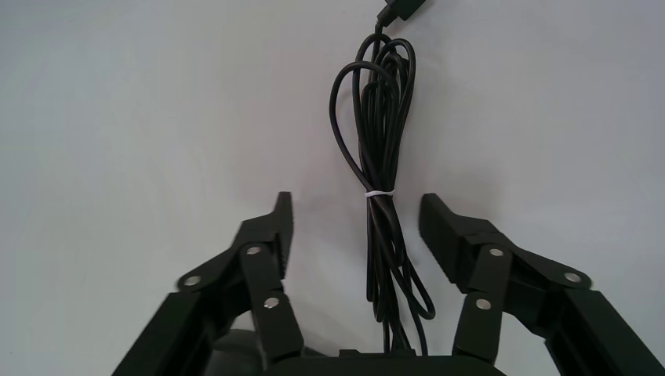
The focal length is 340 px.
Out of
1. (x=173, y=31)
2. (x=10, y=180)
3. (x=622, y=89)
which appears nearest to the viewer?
(x=622, y=89)

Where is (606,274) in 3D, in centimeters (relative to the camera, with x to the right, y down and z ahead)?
(12.1, 3.6, 14.9)

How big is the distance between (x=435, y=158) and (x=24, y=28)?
0.245m

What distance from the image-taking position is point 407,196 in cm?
16.5

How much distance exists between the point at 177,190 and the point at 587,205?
203mm

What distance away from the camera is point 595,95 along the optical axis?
0.458 feet

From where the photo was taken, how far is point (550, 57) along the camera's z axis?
0.463 ft

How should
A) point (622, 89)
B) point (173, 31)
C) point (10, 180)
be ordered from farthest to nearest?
point (10, 180), point (173, 31), point (622, 89)

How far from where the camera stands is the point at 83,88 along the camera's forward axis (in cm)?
19.6

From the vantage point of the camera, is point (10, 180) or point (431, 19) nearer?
point (431, 19)

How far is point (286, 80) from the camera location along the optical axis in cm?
16.8

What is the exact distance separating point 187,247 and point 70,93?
0.114 metres

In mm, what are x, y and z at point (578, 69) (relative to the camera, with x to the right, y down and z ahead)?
(101, -51, 140)

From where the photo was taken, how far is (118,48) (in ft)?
0.611

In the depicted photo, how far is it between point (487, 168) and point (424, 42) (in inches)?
2.49

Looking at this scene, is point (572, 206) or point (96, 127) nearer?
point (572, 206)

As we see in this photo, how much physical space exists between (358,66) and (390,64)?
1.5cm

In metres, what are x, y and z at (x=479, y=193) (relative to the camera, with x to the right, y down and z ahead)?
(0.067, 0.000, 0.156)

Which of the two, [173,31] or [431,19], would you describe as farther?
[173,31]

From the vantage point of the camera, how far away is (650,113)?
0.448 ft

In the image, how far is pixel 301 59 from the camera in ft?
0.539

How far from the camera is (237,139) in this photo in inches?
7.04

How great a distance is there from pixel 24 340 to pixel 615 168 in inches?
14.60
